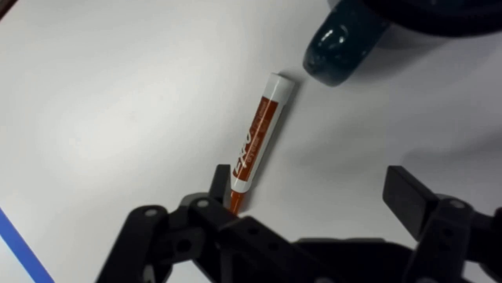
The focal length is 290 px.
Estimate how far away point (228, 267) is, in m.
0.10
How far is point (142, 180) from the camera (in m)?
0.26
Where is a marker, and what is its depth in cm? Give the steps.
Position in the image: (279, 87)
Opposite edges: (245, 139), (265, 148)
Size in pixels = sqrt((265 - 245)^2 + (148 - 139)^2) = 22 px
Real size ≈ 1.6 cm
Depth = focal length * real size / size in pixels = 290 * 1.6 / 22 = 21.1 cm
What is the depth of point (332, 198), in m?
0.22
